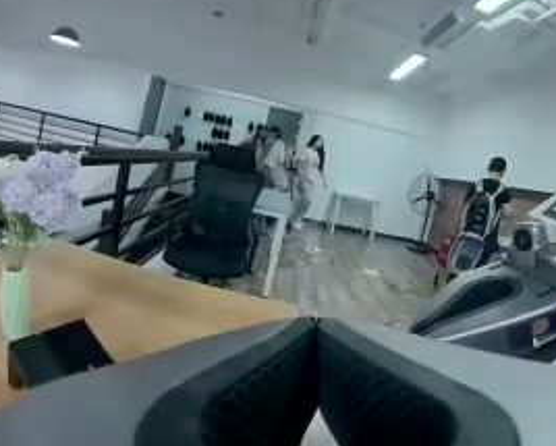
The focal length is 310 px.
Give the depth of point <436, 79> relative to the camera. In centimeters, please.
About 472.2 cm from the camera.
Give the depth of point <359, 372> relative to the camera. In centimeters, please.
About 8.4 cm from the camera.
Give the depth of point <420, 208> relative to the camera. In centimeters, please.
About 545.5 cm from the camera.
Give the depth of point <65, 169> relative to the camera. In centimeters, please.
About 43.7 cm from the camera.
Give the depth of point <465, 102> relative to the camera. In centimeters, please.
About 448.7 cm from the camera.
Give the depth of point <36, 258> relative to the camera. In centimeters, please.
About 74.1 cm from the camera.
